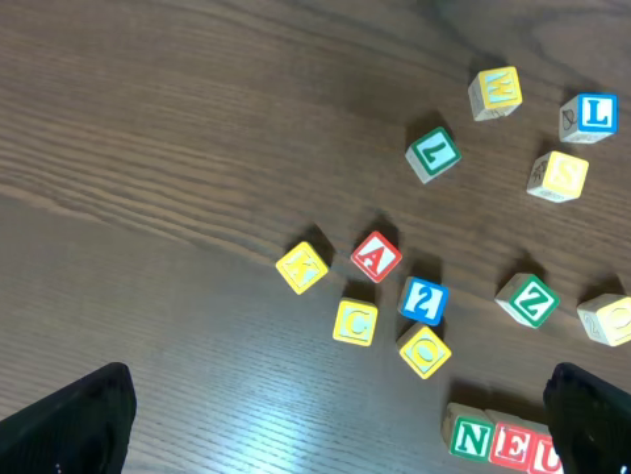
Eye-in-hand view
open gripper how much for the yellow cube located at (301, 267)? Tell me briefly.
Close to 0.03m.
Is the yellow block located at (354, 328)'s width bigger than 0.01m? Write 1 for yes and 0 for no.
1
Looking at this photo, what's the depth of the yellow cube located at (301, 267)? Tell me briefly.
I'd say 0.33m.
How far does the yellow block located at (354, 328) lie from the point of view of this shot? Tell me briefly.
0.32m or so.
